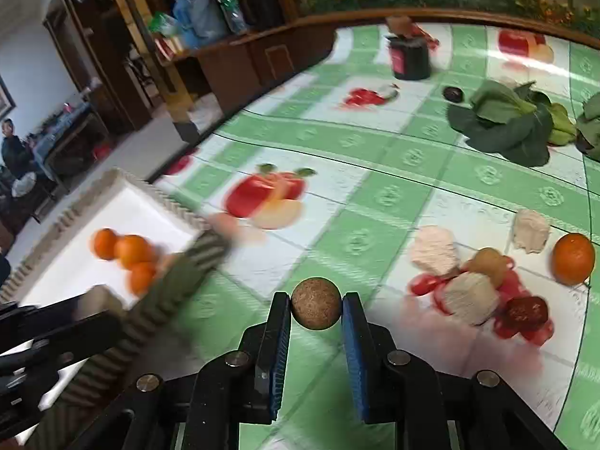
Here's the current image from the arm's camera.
Would the orange at pixel (105, 238) need a longer hook than the small brown round fruit at pixel (317, 305) to pull it in to the camera?
Answer:
yes
By the rule that equal-sized things look smaller with distance, which of two equal-sized objects at these positions would seem largest, the orange at pixel (105, 238) or the small brown round fruit at pixel (317, 305)?
Answer:
the small brown round fruit
Where would the orange at pixel (105, 238) land, top or bottom, once the image is given a quarter-turn clockwise?
Answer:
top
From the camera's view, does putting your hand on the right side of the orange at pixel (105, 238) and pushing move the orange at pixel (105, 238) toward the small brown round fruit at pixel (317, 305)?
Answer:
no
